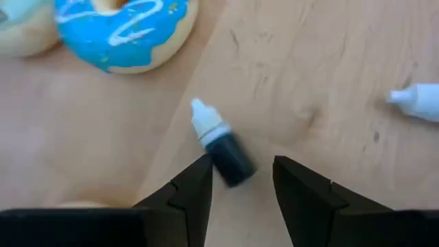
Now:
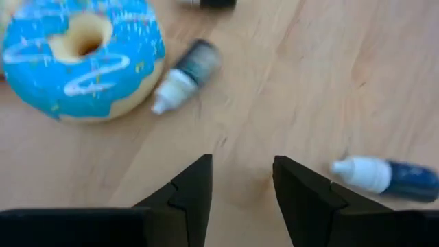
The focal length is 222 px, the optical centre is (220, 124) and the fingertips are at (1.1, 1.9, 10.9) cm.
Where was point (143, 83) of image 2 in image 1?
[178, 27]
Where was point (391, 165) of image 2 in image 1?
out of view
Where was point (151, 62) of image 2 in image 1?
[184, 2]
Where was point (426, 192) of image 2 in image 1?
out of view
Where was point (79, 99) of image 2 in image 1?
[123, 49]
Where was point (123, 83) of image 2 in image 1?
[159, 27]
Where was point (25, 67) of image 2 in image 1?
[74, 24]
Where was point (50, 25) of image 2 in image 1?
out of view
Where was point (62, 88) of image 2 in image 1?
[107, 39]
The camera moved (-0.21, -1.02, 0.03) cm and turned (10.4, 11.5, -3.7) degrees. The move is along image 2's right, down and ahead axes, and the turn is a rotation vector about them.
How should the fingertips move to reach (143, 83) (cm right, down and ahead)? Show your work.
Same point in image 1: (178, 27)
Lens distortion: small
Without the rotation = (178, 27) rotated by (-10.4, -11.5, 3.7) degrees = (139, 64)
Disparity in y = 64 - 83 = -19 px
Pixels from centre = 64 - 124 = -60 px
Depth = (focal length × move down - pixels from centre × move ahead) / disparity = (222 × (-1.02) - (-60) × 0.03) / (-19) = (-226.44 - (-1.8)) / (-19) = -224.64 / (-19) = 11.8 cm
Right of the camera = (x - centre x) × depth / focal length = (143 - 220) × 11.8 / 222 = -4.1 cm
Down from the camera = (y - centre y) × depth / focal length = (83 - 124) × 11.8 / 222 = -2.2 cm
From the fingertips = (right, down, depth) - fingertips = (-4.1, -2.2, 11.8) - (1.1, 1.9, 10.9) = (-5.2, -4.1, 0.9) cm
Between the fingers? no
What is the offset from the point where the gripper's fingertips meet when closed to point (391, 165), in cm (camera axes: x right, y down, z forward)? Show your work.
Same point in image 1: out of view, so can't triangulate
Depth ≈ 11.0 cm
Right of the camera = (x - centre x) × depth / focal length = (391 - 220) × 11.0 / 222 = 8.5 cm
Down from the camera = (y - centre y) × depth / focal length = (165 - 124) × 11.0 / 222 = 2.0 cm
From the fingertips = (right, down, depth) - fingertips = (8.5, 2.0, 11.0) - (1.1, 1.9, 10.9) = (7.4, 0.1, 0.1) cm
Between the fingers? no
